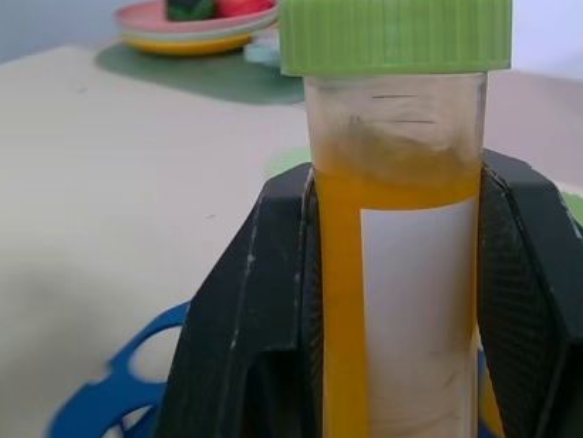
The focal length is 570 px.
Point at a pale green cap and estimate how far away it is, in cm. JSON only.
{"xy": [410, 24], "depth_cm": 6.9}
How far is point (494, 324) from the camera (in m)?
0.08
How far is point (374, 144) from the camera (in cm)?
7.6
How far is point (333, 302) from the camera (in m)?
0.08
